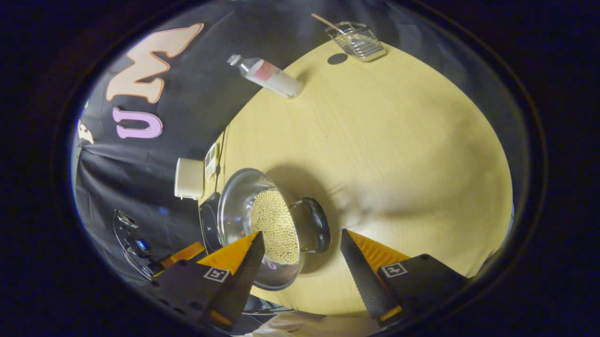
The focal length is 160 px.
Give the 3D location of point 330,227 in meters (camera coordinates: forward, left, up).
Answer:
(0.217, -0.047, -0.103)

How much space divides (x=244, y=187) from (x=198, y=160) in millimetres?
625

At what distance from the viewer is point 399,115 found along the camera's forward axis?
17.9cm

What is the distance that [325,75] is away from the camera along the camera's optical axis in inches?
11.33

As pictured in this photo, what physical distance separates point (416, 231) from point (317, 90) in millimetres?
342

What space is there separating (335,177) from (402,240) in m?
0.147

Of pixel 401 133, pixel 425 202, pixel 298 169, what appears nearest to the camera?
pixel 425 202

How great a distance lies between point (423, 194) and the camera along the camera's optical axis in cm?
14.2

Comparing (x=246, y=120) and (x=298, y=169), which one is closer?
(x=298, y=169)

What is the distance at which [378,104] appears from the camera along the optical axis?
203mm

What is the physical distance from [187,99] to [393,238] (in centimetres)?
66.4

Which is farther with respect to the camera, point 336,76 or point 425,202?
point 336,76

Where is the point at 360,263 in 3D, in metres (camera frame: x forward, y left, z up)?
(0.084, -0.045, -0.079)

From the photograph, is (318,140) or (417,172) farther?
(318,140)

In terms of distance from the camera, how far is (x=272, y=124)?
37.1cm

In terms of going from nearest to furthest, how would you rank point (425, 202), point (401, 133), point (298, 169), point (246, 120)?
1. point (425, 202)
2. point (401, 133)
3. point (298, 169)
4. point (246, 120)

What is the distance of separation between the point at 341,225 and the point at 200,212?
0.618 metres

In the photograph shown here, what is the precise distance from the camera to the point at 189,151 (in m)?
0.651

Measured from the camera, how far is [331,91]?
26.9cm

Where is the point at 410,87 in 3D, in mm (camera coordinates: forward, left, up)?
(167, -181, 154)

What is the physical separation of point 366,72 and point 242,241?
36.1cm

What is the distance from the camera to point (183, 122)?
0.458 meters

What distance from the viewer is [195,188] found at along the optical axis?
24.91 inches
